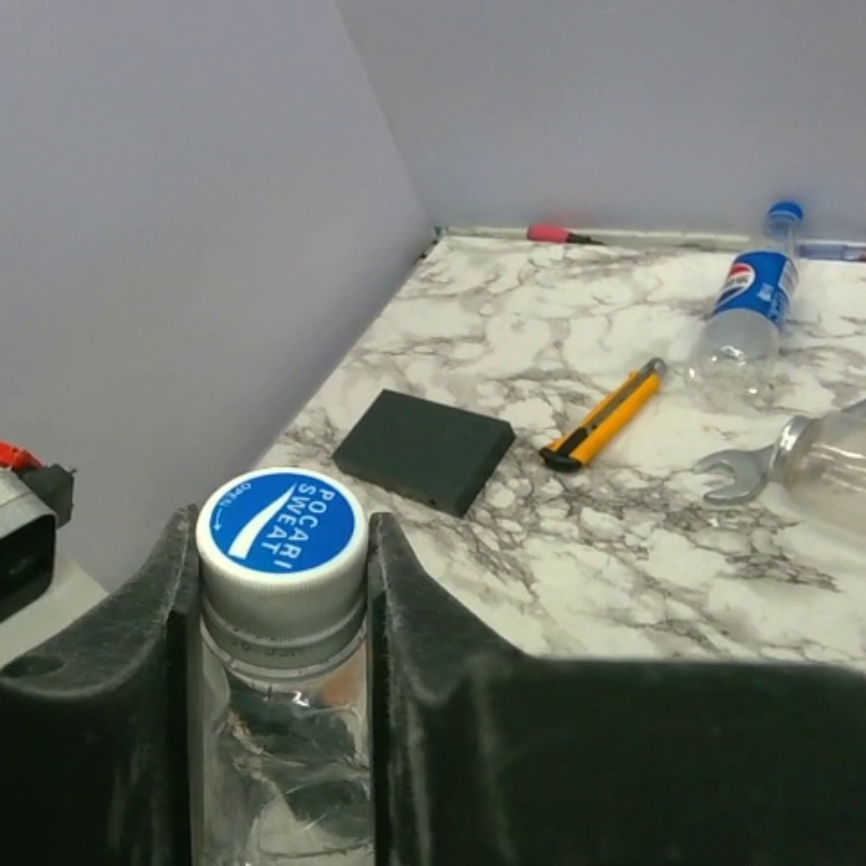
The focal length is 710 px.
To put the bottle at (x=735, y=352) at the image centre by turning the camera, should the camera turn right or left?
right
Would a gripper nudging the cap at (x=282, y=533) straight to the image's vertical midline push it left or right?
right
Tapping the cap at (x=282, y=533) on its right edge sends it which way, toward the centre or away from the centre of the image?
away from the centre
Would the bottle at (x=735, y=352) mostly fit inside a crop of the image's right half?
yes
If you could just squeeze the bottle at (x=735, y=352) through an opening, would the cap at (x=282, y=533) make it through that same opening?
yes
